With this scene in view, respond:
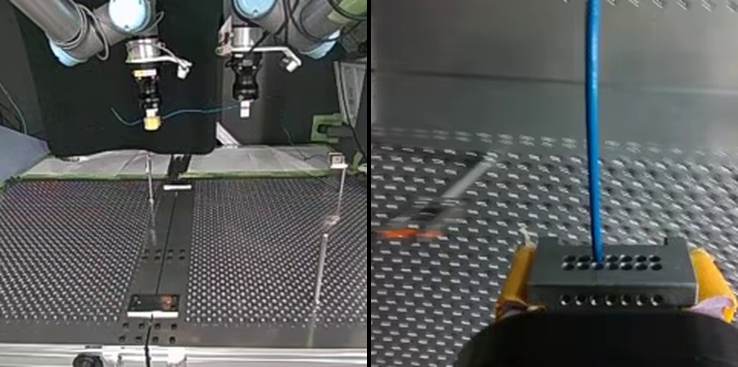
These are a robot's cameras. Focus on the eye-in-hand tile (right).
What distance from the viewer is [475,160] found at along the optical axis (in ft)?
1.470

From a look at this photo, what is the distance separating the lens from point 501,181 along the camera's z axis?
451mm

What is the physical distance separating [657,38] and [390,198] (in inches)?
11.65

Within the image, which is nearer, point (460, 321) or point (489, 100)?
point (489, 100)

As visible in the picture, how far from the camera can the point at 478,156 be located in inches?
17.58

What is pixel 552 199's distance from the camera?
450 millimetres

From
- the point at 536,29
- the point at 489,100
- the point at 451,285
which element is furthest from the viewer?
the point at 451,285

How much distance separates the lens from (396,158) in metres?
0.460

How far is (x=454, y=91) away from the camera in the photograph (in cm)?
43.1

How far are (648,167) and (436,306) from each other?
0.894 feet

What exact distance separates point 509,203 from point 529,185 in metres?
0.028

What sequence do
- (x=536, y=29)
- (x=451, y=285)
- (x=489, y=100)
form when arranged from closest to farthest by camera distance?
(x=536, y=29), (x=489, y=100), (x=451, y=285)

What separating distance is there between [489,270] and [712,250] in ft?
0.750

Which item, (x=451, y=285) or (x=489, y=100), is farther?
(x=451, y=285)

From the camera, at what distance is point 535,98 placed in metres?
0.421

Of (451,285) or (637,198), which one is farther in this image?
(451,285)

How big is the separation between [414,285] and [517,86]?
0.790 ft

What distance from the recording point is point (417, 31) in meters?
0.420

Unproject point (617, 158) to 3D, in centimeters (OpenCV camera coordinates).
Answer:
(5.9, -2.4, 42.7)

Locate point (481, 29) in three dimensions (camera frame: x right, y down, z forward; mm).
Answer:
(-61, -132, 410)

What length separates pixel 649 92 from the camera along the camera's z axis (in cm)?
40.3

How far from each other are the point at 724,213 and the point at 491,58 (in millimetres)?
258

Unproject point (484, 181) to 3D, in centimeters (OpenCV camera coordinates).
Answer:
(-6.7, -0.2, 45.6)
